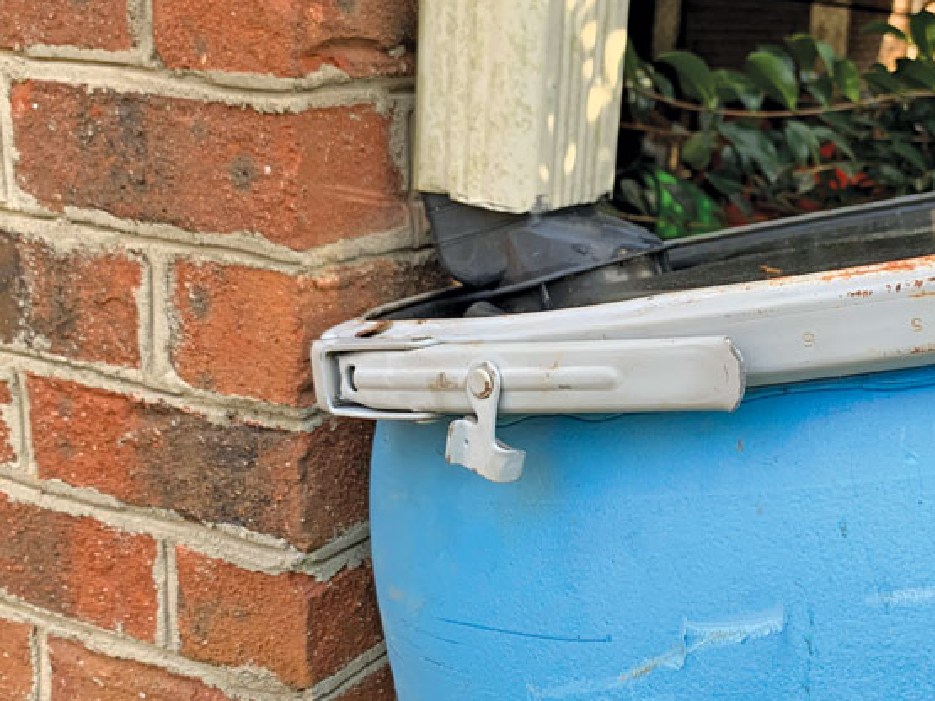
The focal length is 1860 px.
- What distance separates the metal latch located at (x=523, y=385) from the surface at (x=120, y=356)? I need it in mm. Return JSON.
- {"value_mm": 306}
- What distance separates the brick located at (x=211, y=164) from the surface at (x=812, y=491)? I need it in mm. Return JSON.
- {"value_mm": 356}
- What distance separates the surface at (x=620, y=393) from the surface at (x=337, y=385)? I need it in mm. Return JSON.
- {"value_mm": 151}
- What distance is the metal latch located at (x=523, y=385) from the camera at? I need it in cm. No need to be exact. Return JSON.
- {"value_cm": 76}
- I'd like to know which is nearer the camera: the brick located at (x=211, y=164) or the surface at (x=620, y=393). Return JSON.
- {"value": "surface at (x=620, y=393)"}
